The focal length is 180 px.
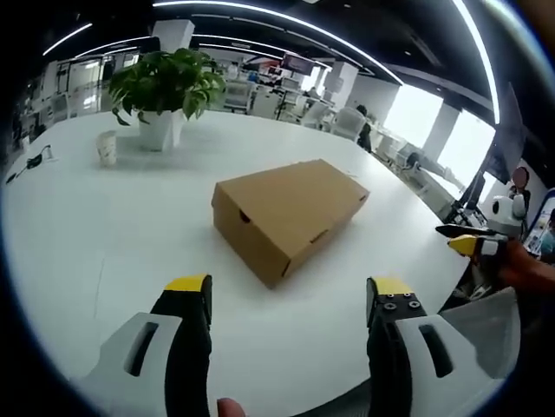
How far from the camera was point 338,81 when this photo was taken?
335.5cm

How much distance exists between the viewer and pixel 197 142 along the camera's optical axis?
1.761 ft

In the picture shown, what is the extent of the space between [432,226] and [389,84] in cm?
639.5

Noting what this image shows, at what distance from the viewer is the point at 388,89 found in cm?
464.4

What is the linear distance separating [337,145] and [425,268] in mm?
826

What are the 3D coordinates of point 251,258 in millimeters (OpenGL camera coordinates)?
(-49, -80, -251)

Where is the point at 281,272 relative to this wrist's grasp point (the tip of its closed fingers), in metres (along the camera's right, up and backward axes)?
(-0.002, -0.034, -0.087)

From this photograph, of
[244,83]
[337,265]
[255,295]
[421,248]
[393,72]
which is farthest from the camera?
[393,72]

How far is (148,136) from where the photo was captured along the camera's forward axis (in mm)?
395

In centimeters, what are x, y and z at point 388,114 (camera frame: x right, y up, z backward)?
(332.7, 283.7, -481.9)

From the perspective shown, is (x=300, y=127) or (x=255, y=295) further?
(x=300, y=127)

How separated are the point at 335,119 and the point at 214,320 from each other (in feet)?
10.50

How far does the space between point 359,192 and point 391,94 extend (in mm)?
6480

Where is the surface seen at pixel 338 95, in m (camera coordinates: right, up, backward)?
(1.878, 3.734, -5.560)

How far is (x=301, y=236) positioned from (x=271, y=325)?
12.7cm

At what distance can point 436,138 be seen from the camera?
365.3 centimetres

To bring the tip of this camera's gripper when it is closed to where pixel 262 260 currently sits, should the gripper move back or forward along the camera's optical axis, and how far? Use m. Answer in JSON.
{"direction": "forward", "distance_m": 0.107}

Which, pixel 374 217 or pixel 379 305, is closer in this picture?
pixel 379 305

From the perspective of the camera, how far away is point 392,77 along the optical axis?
429.2 centimetres

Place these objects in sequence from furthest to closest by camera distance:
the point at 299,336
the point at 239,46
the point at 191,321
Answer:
the point at 239,46 → the point at 299,336 → the point at 191,321

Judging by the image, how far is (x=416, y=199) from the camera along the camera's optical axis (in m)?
0.78

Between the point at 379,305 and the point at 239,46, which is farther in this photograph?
the point at 239,46

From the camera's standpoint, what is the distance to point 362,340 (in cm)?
20.3

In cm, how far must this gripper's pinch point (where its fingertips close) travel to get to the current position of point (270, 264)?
10.2

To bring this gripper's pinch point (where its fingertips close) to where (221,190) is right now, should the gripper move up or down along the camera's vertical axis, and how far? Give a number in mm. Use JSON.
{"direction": "up", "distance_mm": 66}

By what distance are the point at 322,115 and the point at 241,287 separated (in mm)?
2911

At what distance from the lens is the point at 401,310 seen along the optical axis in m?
0.07
